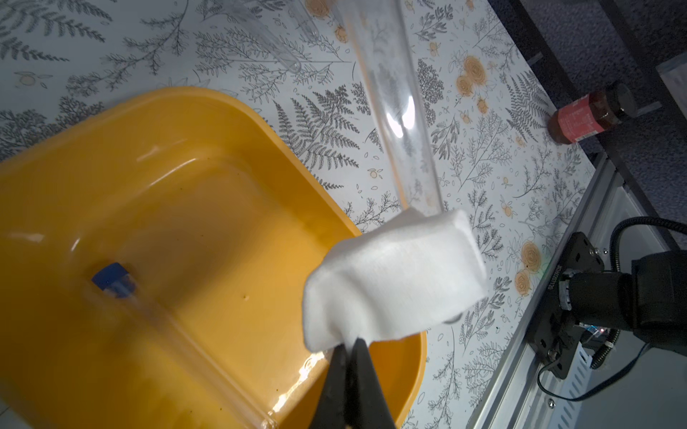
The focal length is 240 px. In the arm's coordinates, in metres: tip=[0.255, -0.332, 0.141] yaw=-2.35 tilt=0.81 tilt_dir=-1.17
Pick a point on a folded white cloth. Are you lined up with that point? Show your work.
Folded white cloth: pixel (394, 281)
Spot straight below the gripper: (293, 315)
Error right in the image: about 0.010 m
Error up in the image: about 0.024 m
Image right, in the arm's axes = (cos(yaw), sin(yaw)) = (cos(-2.35), sin(-2.35)) = (-0.703, -0.711)
Image up, in the arm's axes = (-sin(yaw), cos(yaw)) = (0.711, -0.703)
Move = error right * image right + error up * image up = 0.010 * (-0.703, -0.711) + 0.024 * (0.711, -0.703) = (0.010, -0.024) m
Goal = tip + move = (0.255, -0.332) + (0.010, -0.024) = (0.265, -0.356) m
Length of the move = sqrt(0.010^2 + (-0.024)^2) = 0.026 m
Lined up (within 0.02 m)? 0.026 >= 0.02, so no
